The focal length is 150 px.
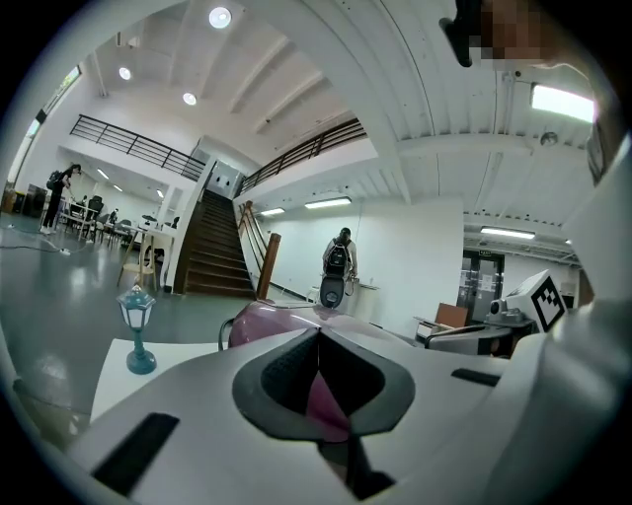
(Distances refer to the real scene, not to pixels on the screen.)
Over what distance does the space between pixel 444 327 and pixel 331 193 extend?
3249 millimetres

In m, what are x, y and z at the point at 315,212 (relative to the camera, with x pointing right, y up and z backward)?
(-0.011, 1.133, -3.952)

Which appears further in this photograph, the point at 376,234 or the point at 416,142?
the point at 376,234

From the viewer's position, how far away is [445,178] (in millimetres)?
1715

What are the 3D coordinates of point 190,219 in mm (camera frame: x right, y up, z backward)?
(-1711, 476, -1657)

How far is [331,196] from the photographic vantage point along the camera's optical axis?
3.382 meters

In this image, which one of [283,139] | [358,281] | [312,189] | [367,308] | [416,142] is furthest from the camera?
[283,139]

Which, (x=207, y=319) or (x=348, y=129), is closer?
(x=207, y=319)

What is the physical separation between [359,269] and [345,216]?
1.277 meters

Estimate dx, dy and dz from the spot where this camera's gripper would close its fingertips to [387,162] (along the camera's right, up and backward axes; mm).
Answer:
(908, 1235, -1518)

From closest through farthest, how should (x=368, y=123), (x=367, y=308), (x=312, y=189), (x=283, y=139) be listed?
(x=368, y=123), (x=367, y=308), (x=312, y=189), (x=283, y=139)

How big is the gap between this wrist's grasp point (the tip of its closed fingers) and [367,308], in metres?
2.406

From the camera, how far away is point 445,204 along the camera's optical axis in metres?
2.040

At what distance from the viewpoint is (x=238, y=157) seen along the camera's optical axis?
559.6 cm

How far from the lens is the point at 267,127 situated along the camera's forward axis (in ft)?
16.964

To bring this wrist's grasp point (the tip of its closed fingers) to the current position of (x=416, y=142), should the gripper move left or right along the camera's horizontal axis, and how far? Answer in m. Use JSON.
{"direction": "right", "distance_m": 1.186}

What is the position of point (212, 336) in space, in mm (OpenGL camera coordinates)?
(-927, -745, -1088)

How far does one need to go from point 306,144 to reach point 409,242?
3.108m

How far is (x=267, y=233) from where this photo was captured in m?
5.333

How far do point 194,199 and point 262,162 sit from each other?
5.667m

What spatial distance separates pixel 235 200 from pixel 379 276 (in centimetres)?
555.0

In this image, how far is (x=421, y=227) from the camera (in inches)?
89.70

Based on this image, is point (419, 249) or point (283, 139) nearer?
point (419, 249)

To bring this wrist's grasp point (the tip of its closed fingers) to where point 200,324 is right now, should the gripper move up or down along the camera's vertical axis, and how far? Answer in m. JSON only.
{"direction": "down", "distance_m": 0.640}

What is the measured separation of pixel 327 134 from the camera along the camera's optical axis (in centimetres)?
265.1

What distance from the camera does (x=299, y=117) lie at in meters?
4.496

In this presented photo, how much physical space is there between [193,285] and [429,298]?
3.647m
